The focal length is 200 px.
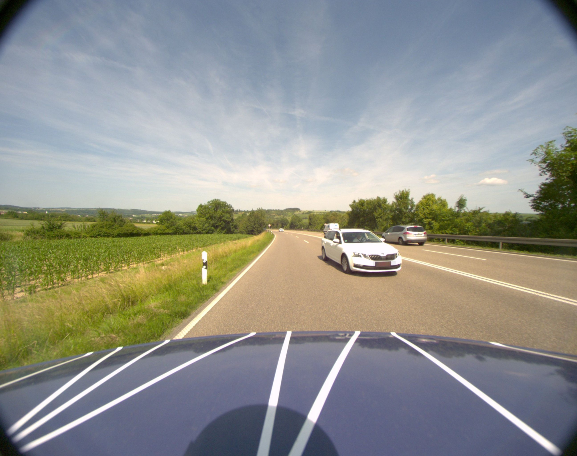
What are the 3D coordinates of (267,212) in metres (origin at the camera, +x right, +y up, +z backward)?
(-8.19, 6.66, -75.51)

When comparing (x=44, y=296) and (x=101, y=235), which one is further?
(x=101, y=235)

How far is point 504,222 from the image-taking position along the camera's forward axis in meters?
14.7

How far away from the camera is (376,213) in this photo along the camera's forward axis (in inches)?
1374

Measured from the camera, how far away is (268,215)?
249 feet

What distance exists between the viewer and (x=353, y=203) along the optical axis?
142 feet

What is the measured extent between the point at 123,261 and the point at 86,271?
2377 millimetres

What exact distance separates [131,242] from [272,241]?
1824 centimetres

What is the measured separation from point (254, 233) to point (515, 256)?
64510 mm

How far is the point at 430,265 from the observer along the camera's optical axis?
27.0 ft

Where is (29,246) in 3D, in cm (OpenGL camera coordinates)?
(-2579, -163, -2007)

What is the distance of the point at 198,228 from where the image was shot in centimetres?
5453

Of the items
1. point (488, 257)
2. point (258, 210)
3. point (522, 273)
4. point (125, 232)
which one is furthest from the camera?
point (258, 210)

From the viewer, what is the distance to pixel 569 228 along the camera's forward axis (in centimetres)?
1163

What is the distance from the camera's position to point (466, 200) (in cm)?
1760

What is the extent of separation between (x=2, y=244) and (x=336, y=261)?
34424 mm

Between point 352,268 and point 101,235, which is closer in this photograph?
point 352,268

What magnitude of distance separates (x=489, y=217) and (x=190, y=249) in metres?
26.1

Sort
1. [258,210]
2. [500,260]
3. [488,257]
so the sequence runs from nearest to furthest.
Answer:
[500,260]
[488,257]
[258,210]

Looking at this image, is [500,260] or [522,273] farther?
[500,260]

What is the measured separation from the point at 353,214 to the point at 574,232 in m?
34.7

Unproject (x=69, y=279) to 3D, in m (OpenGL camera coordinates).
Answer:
(-10.87, -2.40, -9.99)

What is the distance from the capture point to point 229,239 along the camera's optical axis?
37.1 meters
